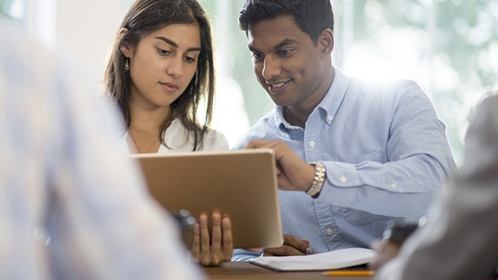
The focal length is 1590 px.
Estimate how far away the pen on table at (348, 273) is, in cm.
235.9
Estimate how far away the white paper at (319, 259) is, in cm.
246.0
